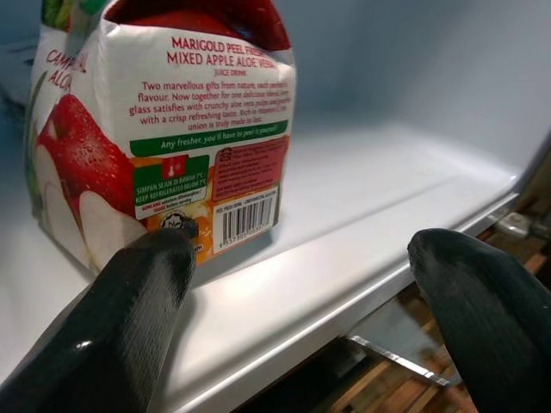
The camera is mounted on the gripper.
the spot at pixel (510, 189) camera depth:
258mm
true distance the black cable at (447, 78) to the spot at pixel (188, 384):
Not in view
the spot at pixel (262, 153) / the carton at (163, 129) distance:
40mm
